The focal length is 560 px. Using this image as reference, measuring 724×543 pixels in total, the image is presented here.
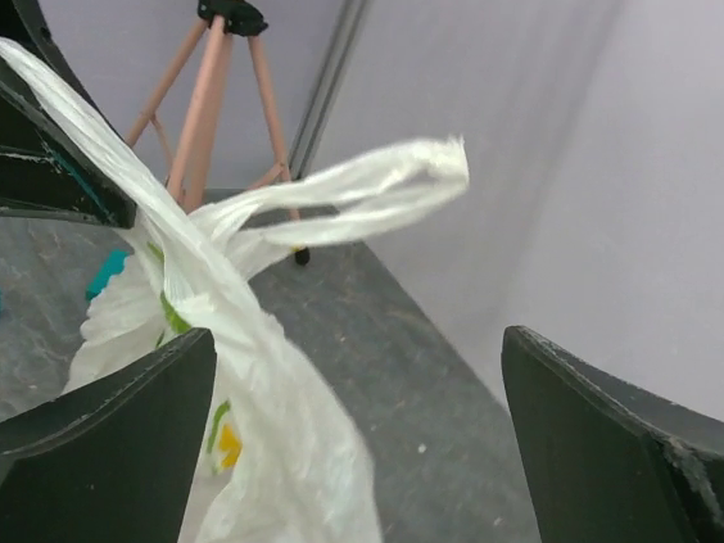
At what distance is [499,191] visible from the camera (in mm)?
656

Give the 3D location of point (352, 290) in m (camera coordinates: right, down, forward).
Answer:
(-0.013, 0.025, 0.734)

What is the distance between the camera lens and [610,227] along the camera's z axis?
1.834 feet

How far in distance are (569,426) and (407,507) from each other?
445mm

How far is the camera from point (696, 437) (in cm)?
7.4

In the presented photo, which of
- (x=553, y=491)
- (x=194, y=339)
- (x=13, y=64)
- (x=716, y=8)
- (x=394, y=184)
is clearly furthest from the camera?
(x=716, y=8)

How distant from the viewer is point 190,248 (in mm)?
216

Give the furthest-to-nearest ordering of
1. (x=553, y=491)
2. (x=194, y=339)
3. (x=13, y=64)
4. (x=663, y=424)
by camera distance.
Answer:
(x=13, y=64)
(x=194, y=339)
(x=553, y=491)
(x=663, y=424)

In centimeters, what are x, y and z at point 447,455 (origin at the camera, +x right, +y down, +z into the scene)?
(8.8, 19.0, 57.1)

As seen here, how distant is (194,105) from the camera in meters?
0.509

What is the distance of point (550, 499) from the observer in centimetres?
11.3

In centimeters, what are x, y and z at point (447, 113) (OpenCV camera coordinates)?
(10.9, -20.2, 70.8)

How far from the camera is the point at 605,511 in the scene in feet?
0.288

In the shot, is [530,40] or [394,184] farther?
[530,40]

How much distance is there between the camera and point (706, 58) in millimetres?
485

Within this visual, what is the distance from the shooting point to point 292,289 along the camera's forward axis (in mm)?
689

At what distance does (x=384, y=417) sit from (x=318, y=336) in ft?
0.401

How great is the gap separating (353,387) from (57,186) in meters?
0.427

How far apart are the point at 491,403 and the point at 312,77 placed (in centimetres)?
54.6

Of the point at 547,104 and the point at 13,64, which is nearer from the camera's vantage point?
the point at 13,64

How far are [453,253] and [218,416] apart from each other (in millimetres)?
522

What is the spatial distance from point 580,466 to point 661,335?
1.640ft

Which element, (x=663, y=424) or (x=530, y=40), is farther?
(x=530, y=40)
